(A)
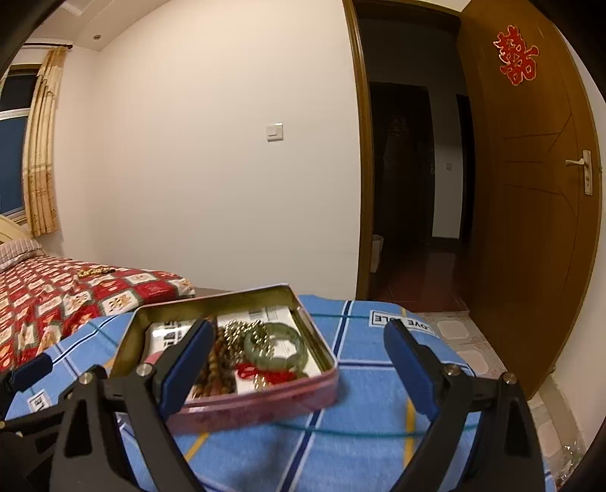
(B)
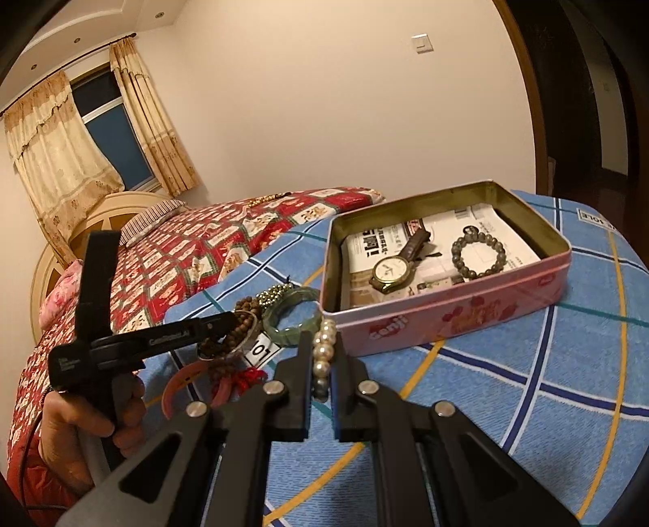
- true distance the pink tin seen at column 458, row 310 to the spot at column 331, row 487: 14cm.
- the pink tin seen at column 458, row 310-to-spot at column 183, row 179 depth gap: 170cm.
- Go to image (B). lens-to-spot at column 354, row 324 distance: 16cm.
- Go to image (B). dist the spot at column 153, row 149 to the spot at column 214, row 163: 64cm.
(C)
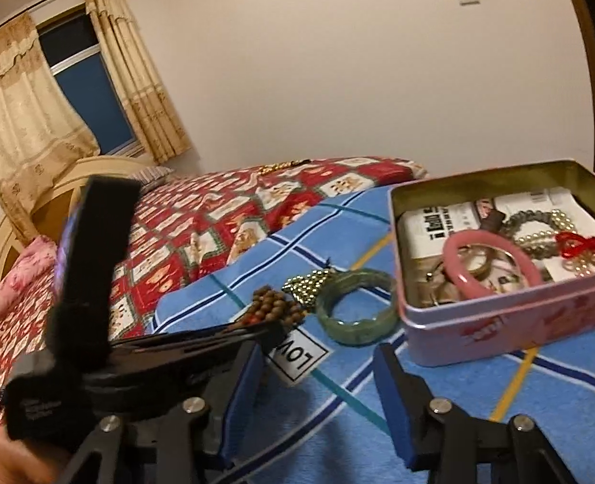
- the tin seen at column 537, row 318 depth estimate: 11cm.
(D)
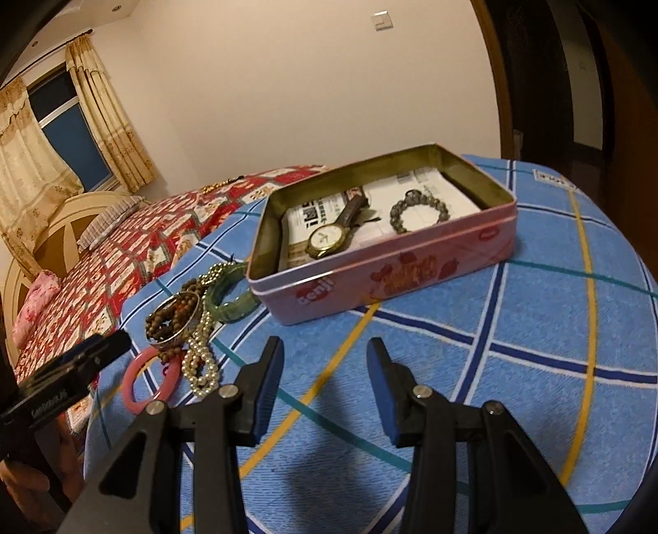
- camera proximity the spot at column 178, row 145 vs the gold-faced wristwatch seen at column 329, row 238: The gold-faced wristwatch seen at column 329, row 238.
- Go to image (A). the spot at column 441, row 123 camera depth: 209cm.
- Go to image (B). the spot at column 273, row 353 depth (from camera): 21cm.
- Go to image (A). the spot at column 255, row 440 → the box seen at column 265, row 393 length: 5cm.
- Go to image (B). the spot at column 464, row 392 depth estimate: 12cm.
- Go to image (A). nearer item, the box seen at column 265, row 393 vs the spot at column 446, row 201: The box seen at column 265, row 393.
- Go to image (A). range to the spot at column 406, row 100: 210cm.
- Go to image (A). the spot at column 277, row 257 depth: 134cm.
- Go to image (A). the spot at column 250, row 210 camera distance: 127cm.
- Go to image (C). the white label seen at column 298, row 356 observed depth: 19cm.
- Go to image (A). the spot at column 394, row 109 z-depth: 219cm.
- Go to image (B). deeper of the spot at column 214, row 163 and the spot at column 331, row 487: The spot at column 214, row 163.
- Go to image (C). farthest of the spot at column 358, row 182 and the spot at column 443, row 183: The spot at column 358, row 182.
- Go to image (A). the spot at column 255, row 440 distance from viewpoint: 14cm.
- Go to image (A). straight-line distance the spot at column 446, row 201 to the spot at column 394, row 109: 131cm.
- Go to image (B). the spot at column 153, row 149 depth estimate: 160cm.
